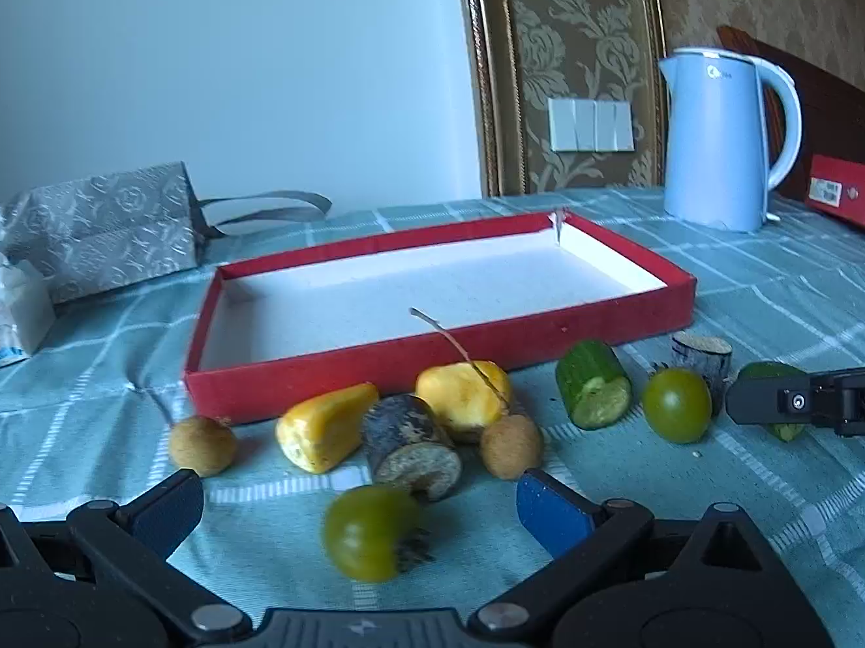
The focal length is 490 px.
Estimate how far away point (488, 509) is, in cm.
18.0
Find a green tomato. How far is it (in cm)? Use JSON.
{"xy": [676, 397], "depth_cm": 18.0}
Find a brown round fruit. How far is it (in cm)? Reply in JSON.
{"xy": [201, 444], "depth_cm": 20.6}
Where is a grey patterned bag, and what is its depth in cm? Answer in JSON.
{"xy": [100, 233], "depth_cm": 45.5}
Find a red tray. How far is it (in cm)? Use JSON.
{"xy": [288, 326], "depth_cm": 33.9}
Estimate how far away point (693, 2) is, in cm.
63.3
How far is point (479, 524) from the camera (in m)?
0.174
